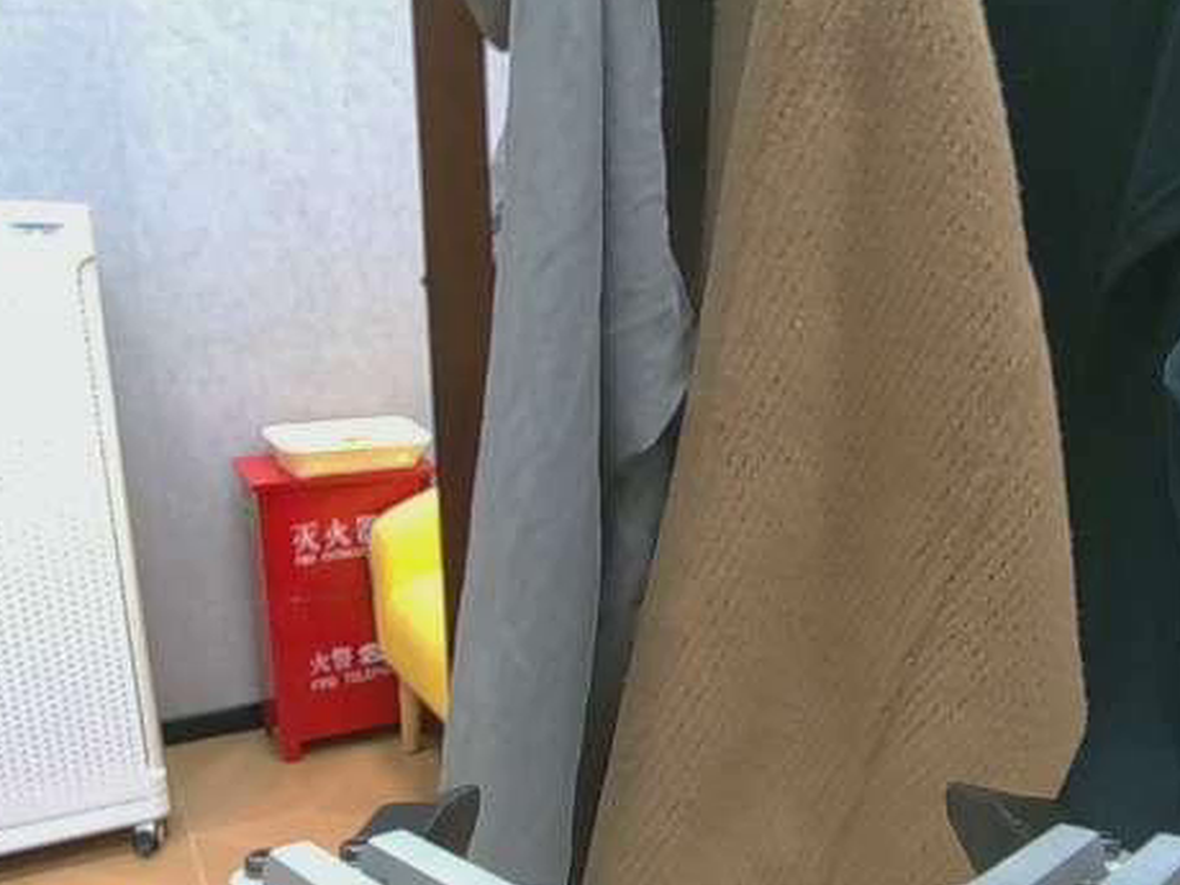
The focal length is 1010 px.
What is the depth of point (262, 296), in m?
1.951
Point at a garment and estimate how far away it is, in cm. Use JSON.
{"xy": [593, 321], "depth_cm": 29.9}
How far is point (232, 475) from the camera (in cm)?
199.7
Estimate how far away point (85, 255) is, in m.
1.382
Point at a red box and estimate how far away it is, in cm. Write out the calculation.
Location: (332, 686)
Edges: (334, 479), (367, 728)
Span in pixels = sqrt((367 - 334)^2 + (728 - 479)^2) = 251 px
Physical span: about 51.3 cm
Distance from the camera = focal length * physical span / span in pixels = 1010 * 51.3 / 251 = 206.4 cm
